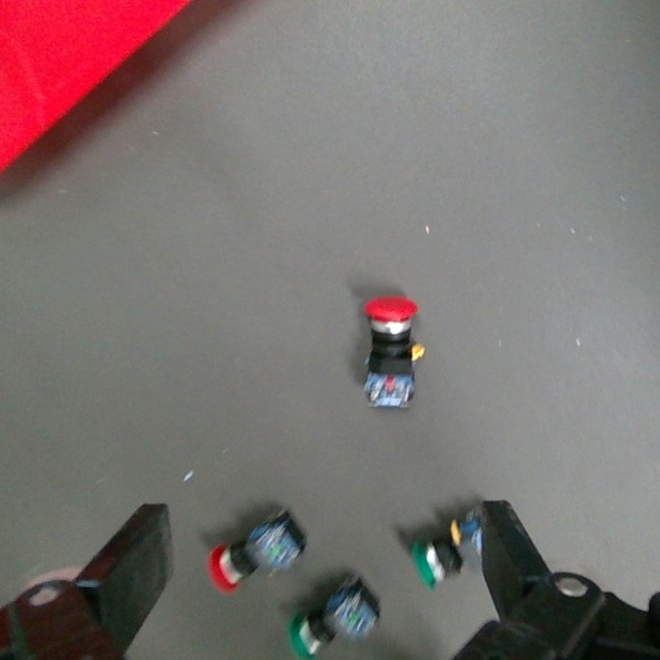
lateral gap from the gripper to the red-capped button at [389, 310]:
3 cm to the right
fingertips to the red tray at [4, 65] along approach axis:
23 cm
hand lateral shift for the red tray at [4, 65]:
25 cm to the left
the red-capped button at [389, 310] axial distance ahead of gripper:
22 cm
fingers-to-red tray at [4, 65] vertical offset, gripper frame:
24 cm up
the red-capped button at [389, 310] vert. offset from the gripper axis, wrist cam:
6 cm up
